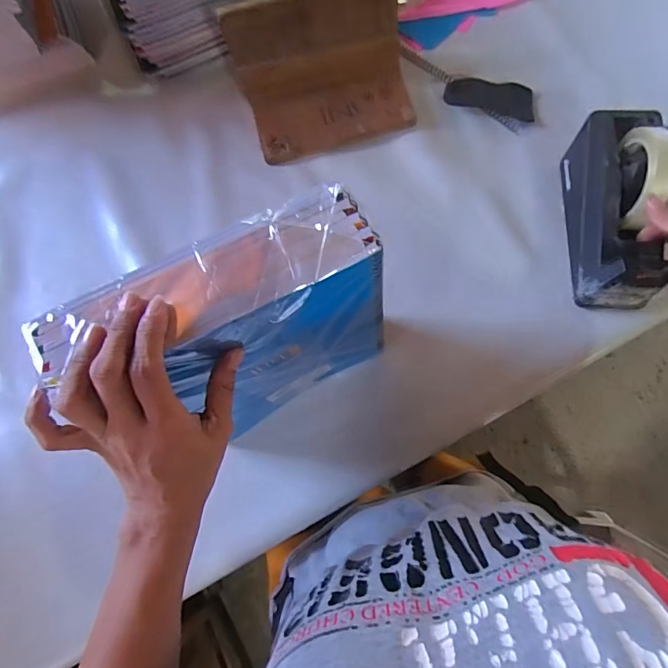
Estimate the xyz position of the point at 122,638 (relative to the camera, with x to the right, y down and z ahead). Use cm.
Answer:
(-13.1, 19.0, 27.9)

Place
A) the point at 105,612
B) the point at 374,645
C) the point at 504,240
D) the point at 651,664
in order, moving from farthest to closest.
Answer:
the point at 504,240 → the point at 105,612 → the point at 374,645 → the point at 651,664

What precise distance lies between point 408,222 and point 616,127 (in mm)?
244

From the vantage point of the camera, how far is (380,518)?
406 mm

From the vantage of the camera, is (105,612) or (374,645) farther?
(105,612)

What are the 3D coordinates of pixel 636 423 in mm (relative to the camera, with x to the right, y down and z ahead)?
(869, 256, 1169)

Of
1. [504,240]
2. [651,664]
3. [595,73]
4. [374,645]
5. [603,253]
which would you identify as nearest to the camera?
[651,664]

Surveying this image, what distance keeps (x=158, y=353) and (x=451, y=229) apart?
0.39 metres

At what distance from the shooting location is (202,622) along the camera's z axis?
3.346 feet

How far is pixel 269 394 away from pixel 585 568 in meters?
0.31

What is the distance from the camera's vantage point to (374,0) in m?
0.48

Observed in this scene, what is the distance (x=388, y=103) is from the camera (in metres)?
0.55

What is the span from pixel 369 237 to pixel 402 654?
223mm

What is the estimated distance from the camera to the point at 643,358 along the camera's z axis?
116.5 centimetres

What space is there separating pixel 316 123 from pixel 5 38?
392 mm

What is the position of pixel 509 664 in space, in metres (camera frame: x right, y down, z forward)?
(0.080, 0.150, 0.190)

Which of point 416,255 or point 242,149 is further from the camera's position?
point 242,149

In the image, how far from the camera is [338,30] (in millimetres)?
509

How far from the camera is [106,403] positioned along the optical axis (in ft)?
0.81

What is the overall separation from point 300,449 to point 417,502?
144 millimetres

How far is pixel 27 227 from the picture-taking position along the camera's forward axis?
576 millimetres

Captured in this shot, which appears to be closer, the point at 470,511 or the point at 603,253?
the point at 470,511

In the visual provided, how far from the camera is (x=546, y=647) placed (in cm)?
18.7
